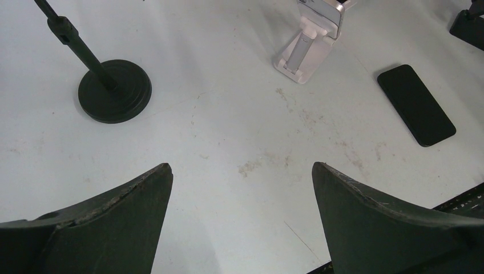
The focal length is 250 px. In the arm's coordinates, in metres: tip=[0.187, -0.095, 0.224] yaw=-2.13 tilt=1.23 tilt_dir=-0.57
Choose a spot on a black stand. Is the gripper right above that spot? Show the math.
Black stand: at (115, 87)
Going straight down, the gripper lands at: (235, 201)
Gap right in the image ≈ -0.193 m
Gap up in the image ≈ 0.174 m
Image right, in the arm's axes = (cos(yaw), sin(yaw)) = (cos(-2.13), sin(-2.13)) = (-0.531, -0.848)
Image up, in the arm's axes = (-sin(yaw), cos(yaw)) = (0.848, -0.531)
Move = gap right × image right + gap up × image up = -0.193 × (-0.531, -0.848) + 0.174 × (0.848, -0.531) = (0.250, 0.071) m
Target = tip + move = (0.187, -0.095) + (0.250, 0.071) = (0.437, -0.024) m
Length of the move = √(0.250² + 0.071²) = 0.260 m
Lined up (within 0.02 m)? 0.260 ≥ 0.02, so no
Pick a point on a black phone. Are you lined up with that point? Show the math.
Black phone: at (419, 109)
Going straight down, the gripper lands at: (235, 201)
Gap right in the image ≈ 0.313 m
Gap up in the image ≈ 0.151 m
Image right, in the arm's axes = (cos(yaw), sin(yaw)) = (cos(-2.13), sin(-2.13)) = (-0.531, -0.848)
Image up, in the arm's axes = (-sin(yaw), cos(yaw)) = (0.848, -0.531)
Move = gap right × image right + gap up × image up = 0.313 × (-0.531, -0.848) + 0.151 × (0.848, -0.531) = (-0.038, -0.346) m
Target = tip + move = (0.187, -0.095) + (-0.038, -0.346) = (0.149, -0.441) m
Length of the move = √((-0.038)² + (-0.346)²) = 0.348 m
Lined up (within 0.02 m)? 0.348 ≥ 0.02, so no
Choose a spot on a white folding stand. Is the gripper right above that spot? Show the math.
White folding stand: at (301, 58)
Going straight down, the gripper lands at: (235, 201)
Gap right in the image ≈ 0.104 m
Gap up in the image ≈ 0.218 m
Image right, in the arm's axes = (cos(yaw), sin(yaw)) = (cos(-2.13), sin(-2.13)) = (-0.531, -0.848)
Image up, in the arm's axes = (-sin(yaw), cos(yaw)) = (0.848, -0.531)
Move = gap right × image right + gap up × image up = 0.104 × (-0.531, -0.848) + 0.218 × (0.848, -0.531) = (0.130, -0.204) m
Target = tip + move = (0.187, -0.095) + (0.130, -0.204) = (0.317, -0.299) m
Length of the move = √(0.130² + (-0.204)²) = 0.242 m
Lined up (within 0.02 m)? 0.242 ≥ 0.02, so no
